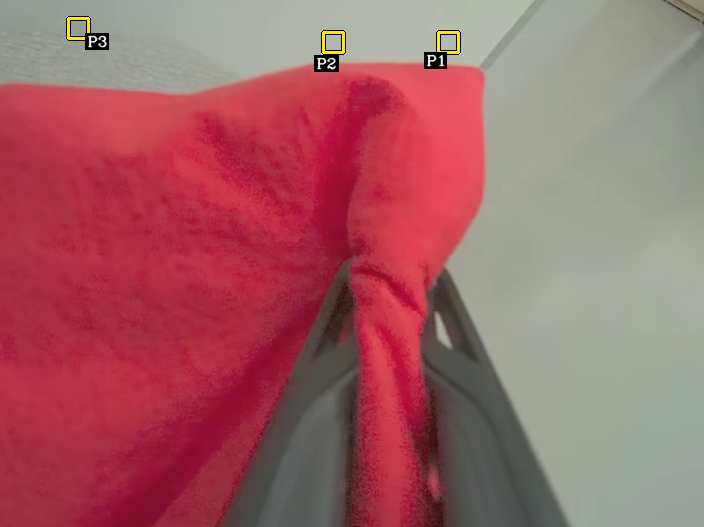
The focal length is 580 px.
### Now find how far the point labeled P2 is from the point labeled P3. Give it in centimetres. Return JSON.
{"estimate_cm": 43.8}

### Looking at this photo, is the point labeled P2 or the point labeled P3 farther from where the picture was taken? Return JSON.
{"estimate": "point labeled P2"}

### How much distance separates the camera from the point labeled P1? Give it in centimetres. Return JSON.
{"estimate_cm": 77.9}

